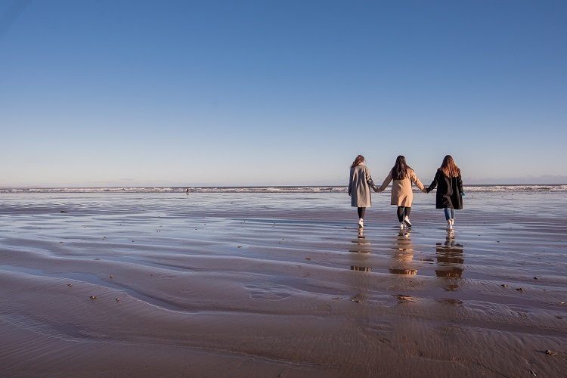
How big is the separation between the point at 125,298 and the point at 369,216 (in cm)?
1173

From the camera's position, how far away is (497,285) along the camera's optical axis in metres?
4.30

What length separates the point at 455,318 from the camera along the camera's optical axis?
3238 millimetres

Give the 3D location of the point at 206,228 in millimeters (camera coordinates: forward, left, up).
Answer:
(10664, 2297, -1177)

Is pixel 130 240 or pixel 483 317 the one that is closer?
pixel 483 317

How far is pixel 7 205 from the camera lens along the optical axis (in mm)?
24391

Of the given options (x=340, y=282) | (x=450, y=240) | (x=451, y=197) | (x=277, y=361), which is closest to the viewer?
(x=277, y=361)

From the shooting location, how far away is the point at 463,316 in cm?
329

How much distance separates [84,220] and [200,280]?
35.7ft

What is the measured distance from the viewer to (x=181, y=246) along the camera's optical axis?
24.5 ft

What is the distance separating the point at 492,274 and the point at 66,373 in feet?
16.2

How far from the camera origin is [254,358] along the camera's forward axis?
2576mm

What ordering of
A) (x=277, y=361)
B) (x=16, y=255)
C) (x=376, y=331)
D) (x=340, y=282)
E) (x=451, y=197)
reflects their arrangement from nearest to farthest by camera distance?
(x=277, y=361)
(x=376, y=331)
(x=340, y=282)
(x=16, y=255)
(x=451, y=197)

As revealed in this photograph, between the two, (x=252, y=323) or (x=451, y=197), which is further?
(x=451, y=197)

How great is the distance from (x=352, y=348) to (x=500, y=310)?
1.70 metres

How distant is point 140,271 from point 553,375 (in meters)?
4.81

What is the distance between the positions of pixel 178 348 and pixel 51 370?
84cm

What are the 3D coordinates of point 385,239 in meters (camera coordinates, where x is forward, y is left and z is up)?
(8.33, -2.37, -1.16)

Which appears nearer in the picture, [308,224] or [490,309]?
[490,309]

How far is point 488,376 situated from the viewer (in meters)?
2.31

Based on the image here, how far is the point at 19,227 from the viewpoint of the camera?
11188 millimetres

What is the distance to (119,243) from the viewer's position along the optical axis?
7.86 metres

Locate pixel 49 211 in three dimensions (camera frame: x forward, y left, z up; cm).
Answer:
(1862, 1211, -115)
